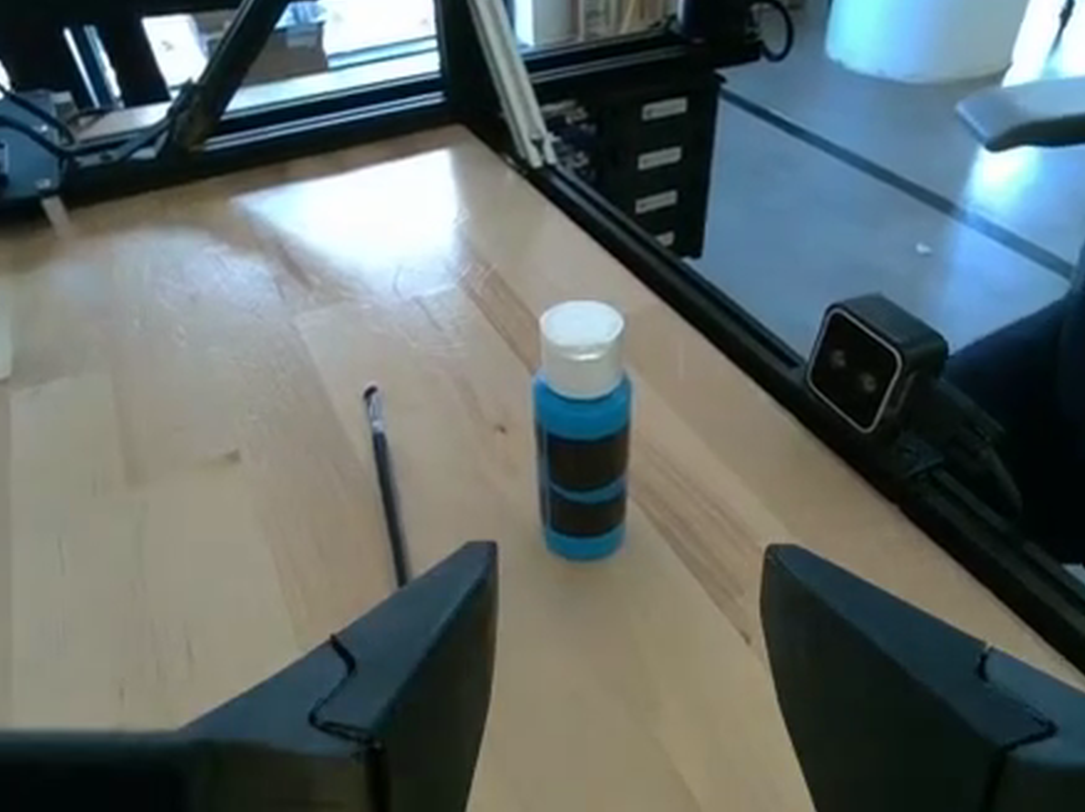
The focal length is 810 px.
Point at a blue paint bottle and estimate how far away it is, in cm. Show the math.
Pixel: (582, 381)
Opposite edges: (537, 430), (629, 430)
Apparent size = 629 − 537 = 92 px
Real size ≈ 3.1 cm
Depth = focal length × real size ÷ apparent size = 810 × 3.1 ÷ 92 = 27.3 cm
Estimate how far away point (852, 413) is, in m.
0.346
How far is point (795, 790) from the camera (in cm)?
24.4
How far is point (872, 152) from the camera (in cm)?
247.5
